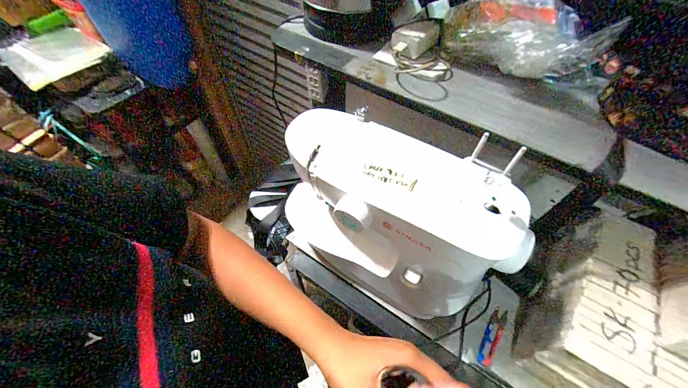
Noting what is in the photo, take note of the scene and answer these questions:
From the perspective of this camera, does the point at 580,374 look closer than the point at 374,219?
No

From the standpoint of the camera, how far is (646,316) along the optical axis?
376mm

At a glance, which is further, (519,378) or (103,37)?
(103,37)

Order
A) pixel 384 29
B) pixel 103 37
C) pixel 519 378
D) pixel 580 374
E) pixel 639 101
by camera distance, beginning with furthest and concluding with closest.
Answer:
pixel 103 37 > pixel 384 29 > pixel 519 378 > pixel 580 374 > pixel 639 101

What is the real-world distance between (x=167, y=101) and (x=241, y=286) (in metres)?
1.175

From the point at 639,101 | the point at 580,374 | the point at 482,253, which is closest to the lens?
the point at 482,253

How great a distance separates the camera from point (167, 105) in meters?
1.223

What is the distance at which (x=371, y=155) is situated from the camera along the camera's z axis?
14.50 inches

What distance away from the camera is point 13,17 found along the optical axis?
1.092 meters

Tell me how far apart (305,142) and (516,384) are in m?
0.494

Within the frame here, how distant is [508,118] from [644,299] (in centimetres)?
29.8

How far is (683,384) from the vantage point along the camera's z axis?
1.109 ft

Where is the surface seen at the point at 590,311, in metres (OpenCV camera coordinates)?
(0.323, 0.154, 0.383)

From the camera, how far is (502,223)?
12.58 inches

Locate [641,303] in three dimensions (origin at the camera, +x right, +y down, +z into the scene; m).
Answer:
(0.392, 0.144, 0.385)

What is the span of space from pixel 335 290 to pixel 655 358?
1.509ft

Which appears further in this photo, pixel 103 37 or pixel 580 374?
pixel 103 37

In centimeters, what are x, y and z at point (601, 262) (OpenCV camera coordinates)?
(36.3, 9.6, 41.2)

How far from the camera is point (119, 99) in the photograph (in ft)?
3.508

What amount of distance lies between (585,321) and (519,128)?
0.265m

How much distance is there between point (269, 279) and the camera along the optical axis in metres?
0.338

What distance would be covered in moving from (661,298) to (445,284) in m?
0.283

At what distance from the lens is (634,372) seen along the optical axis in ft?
1.135
